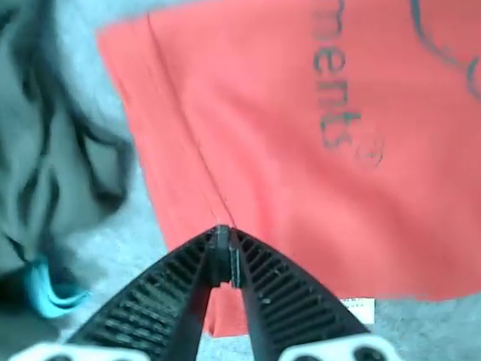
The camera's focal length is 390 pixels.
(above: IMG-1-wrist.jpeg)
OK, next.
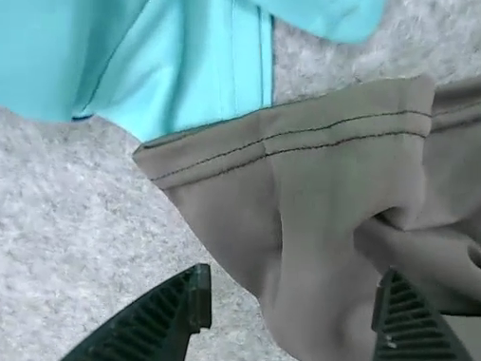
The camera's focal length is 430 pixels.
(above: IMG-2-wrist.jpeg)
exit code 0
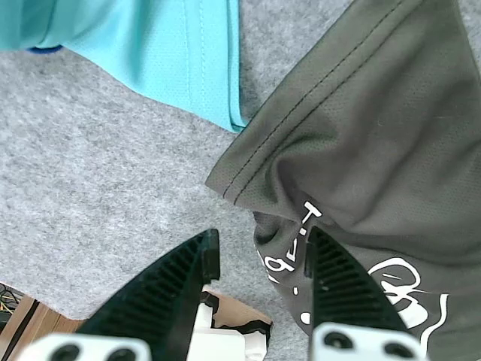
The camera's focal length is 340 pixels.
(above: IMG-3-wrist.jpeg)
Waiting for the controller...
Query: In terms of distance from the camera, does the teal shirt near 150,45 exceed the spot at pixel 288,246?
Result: No.
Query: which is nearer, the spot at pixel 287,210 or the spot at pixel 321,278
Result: The spot at pixel 321,278.
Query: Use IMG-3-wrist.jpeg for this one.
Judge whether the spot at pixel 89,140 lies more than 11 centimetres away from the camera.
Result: Yes.
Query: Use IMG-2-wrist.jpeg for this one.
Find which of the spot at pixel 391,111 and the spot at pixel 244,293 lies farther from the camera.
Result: The spot at pixel 244,293.
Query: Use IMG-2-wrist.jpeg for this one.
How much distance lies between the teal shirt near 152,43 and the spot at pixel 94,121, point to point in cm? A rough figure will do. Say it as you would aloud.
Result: Five centimetres.
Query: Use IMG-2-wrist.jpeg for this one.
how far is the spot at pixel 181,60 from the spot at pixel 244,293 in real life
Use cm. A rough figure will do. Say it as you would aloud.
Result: Twelve centimetres.
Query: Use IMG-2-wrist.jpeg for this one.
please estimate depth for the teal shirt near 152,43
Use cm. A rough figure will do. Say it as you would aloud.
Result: Fifteen centimetres.
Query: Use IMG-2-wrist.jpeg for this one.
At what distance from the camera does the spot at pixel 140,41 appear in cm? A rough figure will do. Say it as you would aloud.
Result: Fifteen centimetres.
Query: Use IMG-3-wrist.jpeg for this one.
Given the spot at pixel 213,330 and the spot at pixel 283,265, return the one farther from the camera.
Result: The spot at pixel 213,330.
